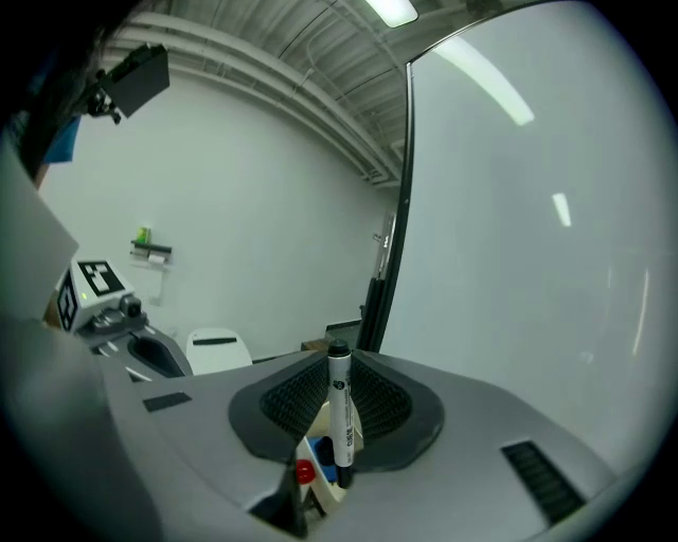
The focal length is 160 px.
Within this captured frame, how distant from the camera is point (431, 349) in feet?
0.489

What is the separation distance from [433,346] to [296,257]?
152.9 cm

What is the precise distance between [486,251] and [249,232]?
4.730 ft

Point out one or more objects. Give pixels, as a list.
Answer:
- white marker (339, 403)

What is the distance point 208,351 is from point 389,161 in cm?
252.3

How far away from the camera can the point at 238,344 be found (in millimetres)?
952

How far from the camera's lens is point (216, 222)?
101.9 centimetres

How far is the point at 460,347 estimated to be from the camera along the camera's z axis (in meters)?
0.124

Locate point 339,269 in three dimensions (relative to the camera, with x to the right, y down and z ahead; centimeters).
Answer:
(-0.1, -1.0, 201.7)

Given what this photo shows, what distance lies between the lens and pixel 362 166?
1.930m

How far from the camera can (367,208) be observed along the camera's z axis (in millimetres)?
2248

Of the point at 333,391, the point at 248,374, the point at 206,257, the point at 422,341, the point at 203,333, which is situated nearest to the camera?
the point at 248,374

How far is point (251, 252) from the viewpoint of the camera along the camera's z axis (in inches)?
49.32

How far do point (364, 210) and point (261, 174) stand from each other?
1466mm

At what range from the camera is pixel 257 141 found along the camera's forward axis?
1093 mm

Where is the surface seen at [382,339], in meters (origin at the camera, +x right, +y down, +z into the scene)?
(0.062, 0.098, 0.213)

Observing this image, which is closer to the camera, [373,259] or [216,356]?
[216,356]

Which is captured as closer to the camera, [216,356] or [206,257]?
[216,356]
